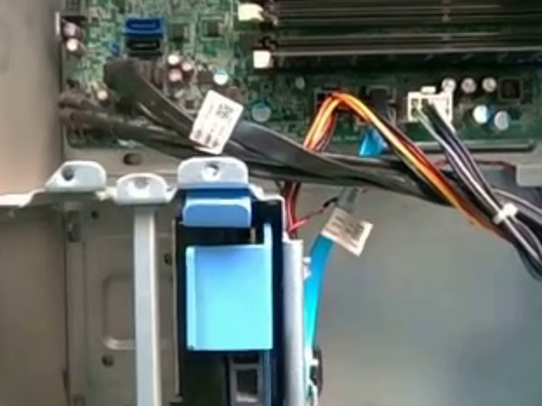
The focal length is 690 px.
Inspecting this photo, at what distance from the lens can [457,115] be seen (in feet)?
1.009

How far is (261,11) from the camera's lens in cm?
29.8

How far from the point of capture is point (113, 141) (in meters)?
0.311

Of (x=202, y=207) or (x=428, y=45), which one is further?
(x=428, y=45)

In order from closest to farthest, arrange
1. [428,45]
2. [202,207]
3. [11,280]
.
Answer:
[202,207], [11,280], [428,45]

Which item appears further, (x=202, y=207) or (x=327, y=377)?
(x=327, y=377)

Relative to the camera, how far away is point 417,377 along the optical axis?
33.6 cm

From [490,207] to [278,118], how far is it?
0.101 metres

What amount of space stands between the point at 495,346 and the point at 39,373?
0.692 ft

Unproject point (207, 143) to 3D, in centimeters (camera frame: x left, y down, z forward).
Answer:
(2.3, -2.1, 24.3)

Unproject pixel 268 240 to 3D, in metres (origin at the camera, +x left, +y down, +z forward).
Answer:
(0.001, 0.009, 0.175)

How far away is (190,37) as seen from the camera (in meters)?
0.307

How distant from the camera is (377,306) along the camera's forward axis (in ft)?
1.096

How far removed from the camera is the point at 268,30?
302 mm

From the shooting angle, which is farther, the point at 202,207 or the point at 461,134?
the point at 461,134

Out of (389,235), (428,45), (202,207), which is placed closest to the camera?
(202,207)

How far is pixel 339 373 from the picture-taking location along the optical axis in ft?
1.099

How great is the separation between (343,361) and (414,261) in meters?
0.060

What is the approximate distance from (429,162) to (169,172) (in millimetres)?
123

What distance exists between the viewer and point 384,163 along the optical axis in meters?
0.264

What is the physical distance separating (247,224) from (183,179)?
0.77 inches

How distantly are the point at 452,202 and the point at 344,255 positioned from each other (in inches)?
3.31

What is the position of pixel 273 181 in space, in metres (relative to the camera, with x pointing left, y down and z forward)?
(-0.001, -0.008, 0.259)
